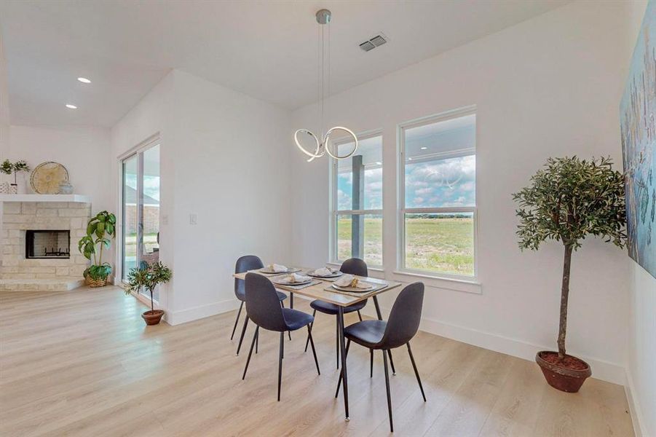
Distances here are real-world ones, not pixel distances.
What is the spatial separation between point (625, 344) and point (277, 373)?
270 centimetres

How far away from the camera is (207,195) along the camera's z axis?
11.9ft

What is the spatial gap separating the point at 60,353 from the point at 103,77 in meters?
3.20

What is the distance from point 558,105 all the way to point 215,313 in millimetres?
4290

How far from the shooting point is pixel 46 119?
201 inches

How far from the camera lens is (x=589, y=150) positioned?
2.27m

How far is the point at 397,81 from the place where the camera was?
3.39 metres

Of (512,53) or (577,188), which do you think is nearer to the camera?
(577,188)

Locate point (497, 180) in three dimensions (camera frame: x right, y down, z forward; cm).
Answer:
(163, -37, 269)

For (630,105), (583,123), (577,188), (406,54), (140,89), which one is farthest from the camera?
(140,89)

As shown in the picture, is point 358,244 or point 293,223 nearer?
point 358,244

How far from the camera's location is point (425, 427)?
1.71 m

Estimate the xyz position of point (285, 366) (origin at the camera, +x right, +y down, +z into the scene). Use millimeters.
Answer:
(-363, 1275, 2412)

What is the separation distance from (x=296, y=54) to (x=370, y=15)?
0.93 metres

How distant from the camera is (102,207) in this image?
5.64 metres

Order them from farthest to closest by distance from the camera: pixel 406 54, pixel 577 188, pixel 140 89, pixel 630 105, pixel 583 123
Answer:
pixel 140 89
pixel 406 54
pixel 583 123
pixel 577 188
pixel 630 105

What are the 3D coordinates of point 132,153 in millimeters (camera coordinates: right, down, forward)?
(-3294, -1096, 4715)

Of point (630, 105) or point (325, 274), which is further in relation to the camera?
point (325, 274)

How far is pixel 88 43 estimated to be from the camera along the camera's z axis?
284 cm

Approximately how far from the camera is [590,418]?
1.78 metres

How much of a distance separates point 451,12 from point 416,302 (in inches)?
96.8

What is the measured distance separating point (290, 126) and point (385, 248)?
8.68 feet

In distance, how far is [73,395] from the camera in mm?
2008
